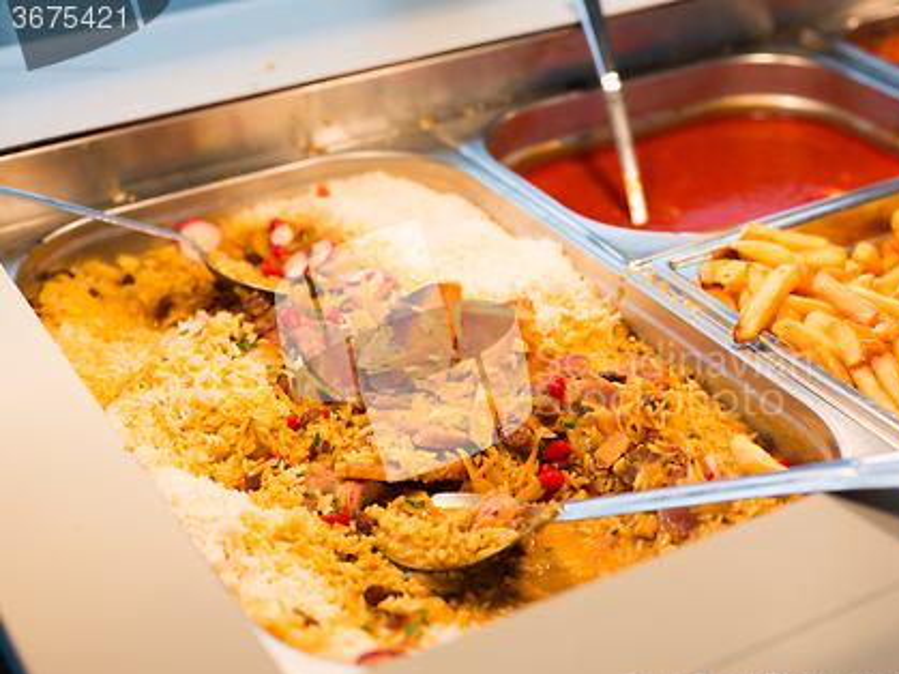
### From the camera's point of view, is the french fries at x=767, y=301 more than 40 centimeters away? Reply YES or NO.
YES

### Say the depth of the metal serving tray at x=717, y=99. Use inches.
32.1 inches

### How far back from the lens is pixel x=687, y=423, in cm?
53.5 centimeters

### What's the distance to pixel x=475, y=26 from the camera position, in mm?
746 millimeters

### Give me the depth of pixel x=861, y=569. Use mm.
415 millimeters

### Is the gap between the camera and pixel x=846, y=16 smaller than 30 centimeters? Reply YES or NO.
NO

